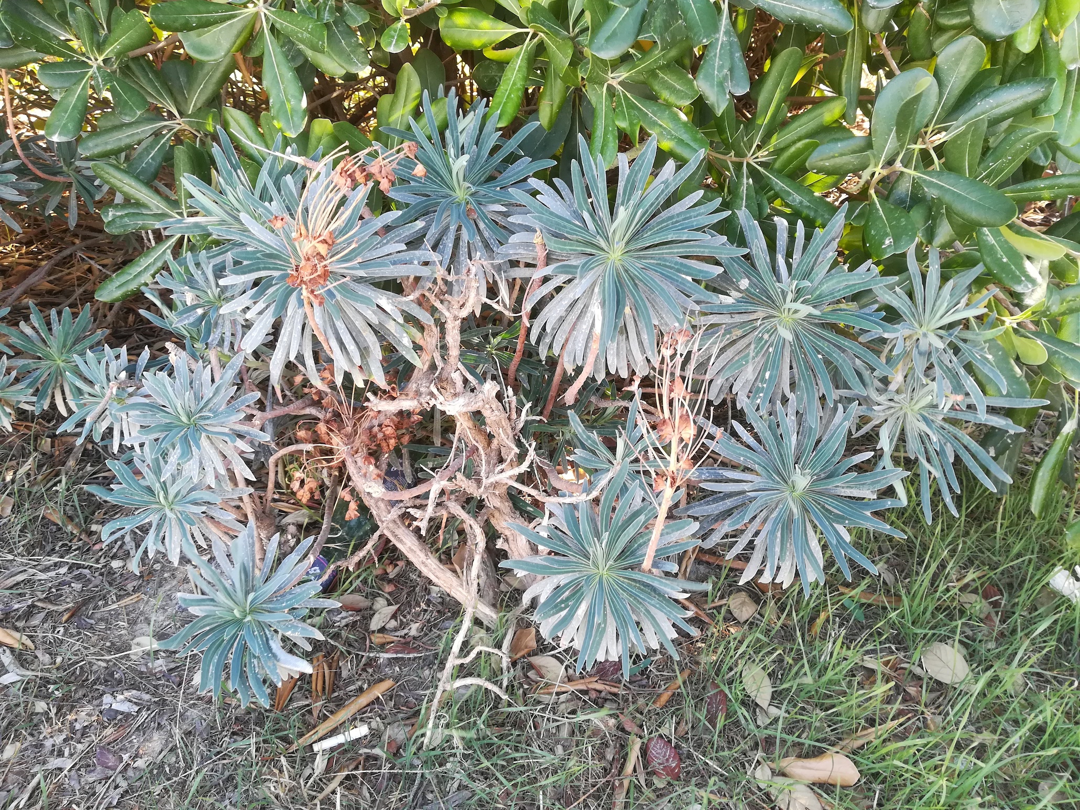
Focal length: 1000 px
Tell me if the fallen dry leaf located at [821, 769] is nearer to the camera than 500 millimeters. Write 1 for yes and 0 for no.
0

Depth check: is the bare woody twig located at [526, 308] in front of the spot at [726, 593] from the camera's point of view? Write 1 for yes and 0 for no.
1

What is the distance between the camera and the wood chip located at [344, 714]?
The wood chip located at [344, 714] sits about 841 millimeters away.

Could you figure out which of the dark green glossy leaf located at [1001, 101] and the spot at [927, 687] is farther away?
The spot at [927, 687], by depth.

For the spot at [462, 193] and the spot at [113, 573], whose distance to the camera is larger?
The spot at [113, 573] is further away.

How far apart are the wood chip located at [344, 714] and the spot at [462, 193] in real space, point to point?
440 millimeters

